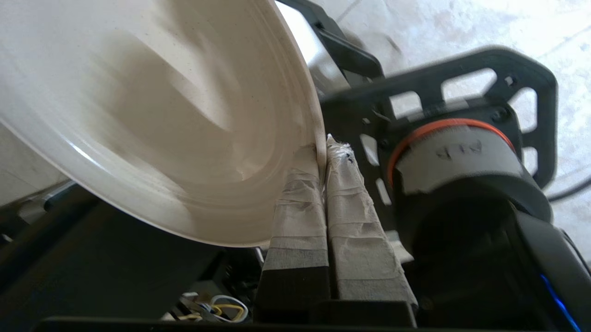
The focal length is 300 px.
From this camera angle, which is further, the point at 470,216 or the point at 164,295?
the point at 164,295

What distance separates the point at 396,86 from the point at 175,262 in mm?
282

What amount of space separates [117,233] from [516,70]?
356 mm

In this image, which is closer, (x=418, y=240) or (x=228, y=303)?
(x=418, y=240)

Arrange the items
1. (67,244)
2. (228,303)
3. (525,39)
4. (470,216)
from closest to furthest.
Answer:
(470,216), (67,244), (228,303), (525,39)

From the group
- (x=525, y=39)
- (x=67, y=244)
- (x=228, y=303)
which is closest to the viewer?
(x=67, y=244)

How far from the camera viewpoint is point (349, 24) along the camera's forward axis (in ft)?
2.03

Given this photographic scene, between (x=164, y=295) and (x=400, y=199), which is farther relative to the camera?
(x=164, y=295)

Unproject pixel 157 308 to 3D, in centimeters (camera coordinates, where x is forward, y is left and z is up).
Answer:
(31.3, 15.0, -15.0)

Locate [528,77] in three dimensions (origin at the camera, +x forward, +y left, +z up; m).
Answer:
(0.215, -0.167, 0.065)

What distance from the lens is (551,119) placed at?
23.2 centimetres

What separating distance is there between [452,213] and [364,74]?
0.32m

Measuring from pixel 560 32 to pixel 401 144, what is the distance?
0.57 meters

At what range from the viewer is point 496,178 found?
180 mm

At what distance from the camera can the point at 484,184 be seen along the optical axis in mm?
180

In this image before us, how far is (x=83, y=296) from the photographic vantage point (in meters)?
0.26

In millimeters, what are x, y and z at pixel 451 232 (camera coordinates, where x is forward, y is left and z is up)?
(189, -98, -42)

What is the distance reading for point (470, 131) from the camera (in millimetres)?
211

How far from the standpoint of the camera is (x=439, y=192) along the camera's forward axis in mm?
191

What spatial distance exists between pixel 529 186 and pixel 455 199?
42mm

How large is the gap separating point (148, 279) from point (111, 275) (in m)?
0.04

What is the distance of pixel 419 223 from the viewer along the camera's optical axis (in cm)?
19.9

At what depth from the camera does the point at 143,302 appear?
299mm
